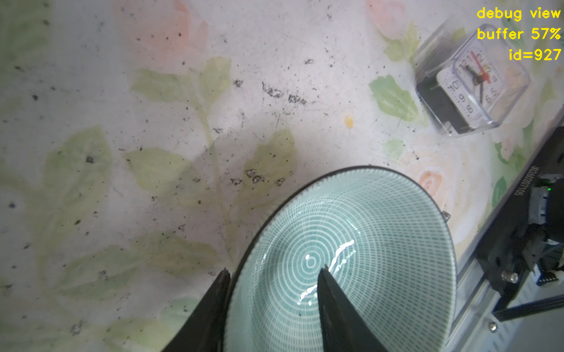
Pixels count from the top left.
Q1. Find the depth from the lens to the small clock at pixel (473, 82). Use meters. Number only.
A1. 0.149

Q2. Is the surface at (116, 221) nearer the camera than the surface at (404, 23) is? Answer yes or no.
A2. yes

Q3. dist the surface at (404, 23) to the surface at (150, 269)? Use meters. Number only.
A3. 0.243

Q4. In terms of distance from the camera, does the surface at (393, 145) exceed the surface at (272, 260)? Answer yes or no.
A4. yes

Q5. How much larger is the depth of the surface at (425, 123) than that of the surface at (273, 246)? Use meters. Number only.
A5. 0.057

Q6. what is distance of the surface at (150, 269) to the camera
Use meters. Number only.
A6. 0.109

